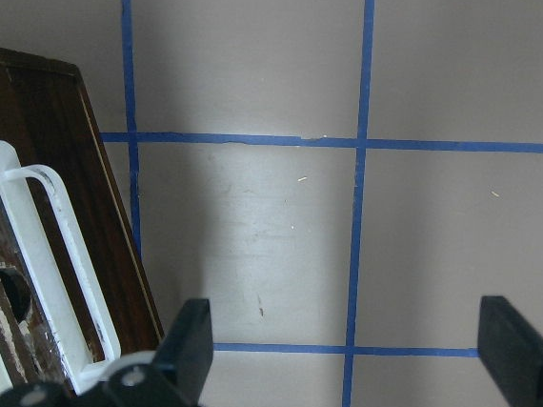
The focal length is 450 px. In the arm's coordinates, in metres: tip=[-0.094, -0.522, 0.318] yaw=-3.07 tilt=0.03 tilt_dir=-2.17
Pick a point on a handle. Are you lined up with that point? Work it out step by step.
Handle: at (83, 372)
Where the gripper would land: (323, 181)
Error right in the image ≈ -0.185 m
Error up in the image ≈ -0.119 m
Image right, in the arm's axes = (cos(yaw), sin(yaw)) = (cos(-3.07), sin(-3.07)) = (-0.997, -0.072)
Image up, in the arm's axes = (-sin(yaw), cos(yaw)) = (0.072, -0.997)
Move = error right × image right + error up × image up = -0.185 × (-0.997, -0.072) + (-0.119) × (0.072, -0.997) = (0.176, 0.132) m
New position = tip + move = (-0.094, -0.522) + (0.176, 0.132) = (0.082, -0.390) m
Length of the move = √(0.176² + 0.132²) = 0.220 m
Lined up (within 0.02 m)? 0.220 ≥ 0.02, so no
